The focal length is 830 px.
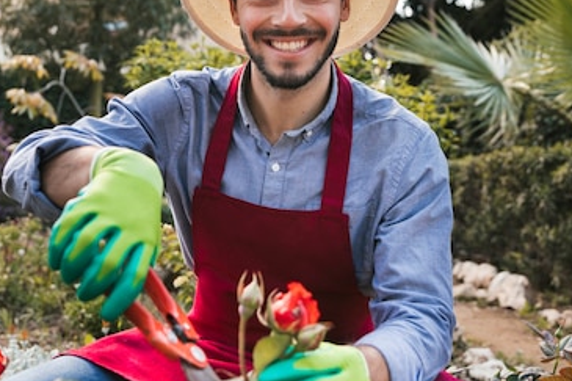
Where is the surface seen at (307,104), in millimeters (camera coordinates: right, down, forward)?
(49, -193, 1859)

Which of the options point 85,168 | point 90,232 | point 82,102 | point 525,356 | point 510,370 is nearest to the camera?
point 90,232

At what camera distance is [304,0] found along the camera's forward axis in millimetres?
1764

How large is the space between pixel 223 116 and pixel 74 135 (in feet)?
1.22

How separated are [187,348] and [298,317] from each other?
0.71 ft

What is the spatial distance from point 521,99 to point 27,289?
13.5 feet

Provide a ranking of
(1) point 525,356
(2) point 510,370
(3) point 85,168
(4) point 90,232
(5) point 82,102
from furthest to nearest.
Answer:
(5) point 82,102
(1) point 525,356
(2) point 510,370
(3) point 85,168
(4) point 90,232

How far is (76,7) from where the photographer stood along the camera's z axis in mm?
11960

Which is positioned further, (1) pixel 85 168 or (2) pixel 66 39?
(2) pixel 66 39

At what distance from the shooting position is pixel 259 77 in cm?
186

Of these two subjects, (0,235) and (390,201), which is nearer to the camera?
(390,201)

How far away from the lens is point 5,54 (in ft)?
40.5

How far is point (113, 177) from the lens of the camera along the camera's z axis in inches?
46.5

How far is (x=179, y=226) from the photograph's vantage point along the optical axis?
1.98 metres

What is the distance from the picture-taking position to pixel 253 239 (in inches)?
68.9

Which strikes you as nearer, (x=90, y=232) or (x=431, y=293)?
(x=90, y=232)

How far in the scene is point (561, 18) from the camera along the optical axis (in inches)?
213

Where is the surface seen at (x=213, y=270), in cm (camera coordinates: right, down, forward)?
(-16, 18, 183)

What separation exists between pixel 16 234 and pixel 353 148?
13.6 ft

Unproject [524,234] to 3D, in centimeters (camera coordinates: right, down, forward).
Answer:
(171, 31, 604)

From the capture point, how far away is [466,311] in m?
5.76

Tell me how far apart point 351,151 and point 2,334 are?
2.74 meters

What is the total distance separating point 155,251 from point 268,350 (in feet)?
1.15
